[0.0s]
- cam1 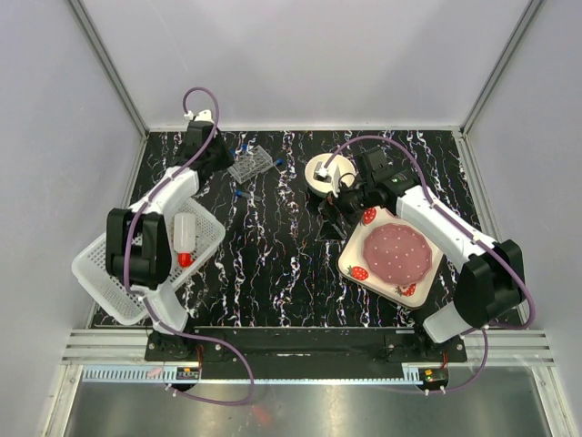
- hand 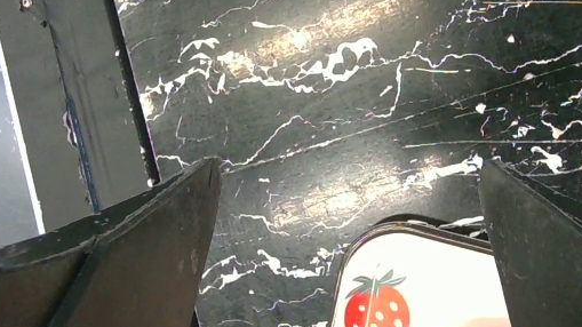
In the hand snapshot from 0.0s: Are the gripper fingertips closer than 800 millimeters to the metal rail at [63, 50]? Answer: Yes
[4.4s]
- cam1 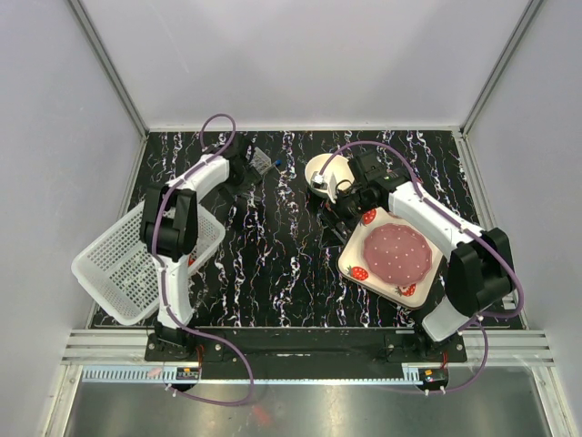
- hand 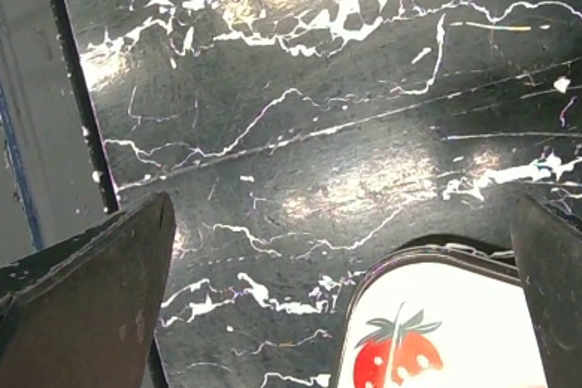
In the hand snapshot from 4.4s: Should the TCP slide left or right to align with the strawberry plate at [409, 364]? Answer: right
